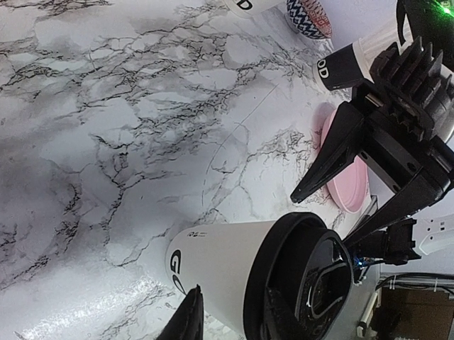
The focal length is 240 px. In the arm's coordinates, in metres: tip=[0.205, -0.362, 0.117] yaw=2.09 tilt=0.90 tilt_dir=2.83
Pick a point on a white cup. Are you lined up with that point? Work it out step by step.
White cup: pixel (245, 8)
Where the gripper would land if lowered vertically: (140, 256)
Error right in the image ≈ 0.110 m
Error up in the image ≈ 0.293 m
Image right, in the arm's axes = (cos(yaw), sin(yaw)) = (cos(2.09), sin(2.09)) = (-0.496, 0.868)
Image up, in the arm's axes = (-sin(yaw), cos(yaw)) = (-0.868, -0.496)
Move = error right × image right + error up × image up = 0.110 × (-0.496, 0.868) + 0.293 × (-0.868, -0.496) = (-0.309, -0.050) m
New position = tip + move = (0.205, -0.362) + (-0.309, -0.050) = (-0.104, -0.412) m
Length of the move = √((-0.309)² + (-0.050)²) = 0.313 m
Lined up (within 0.02 m)? 0.313 ≥ 0.02, so no
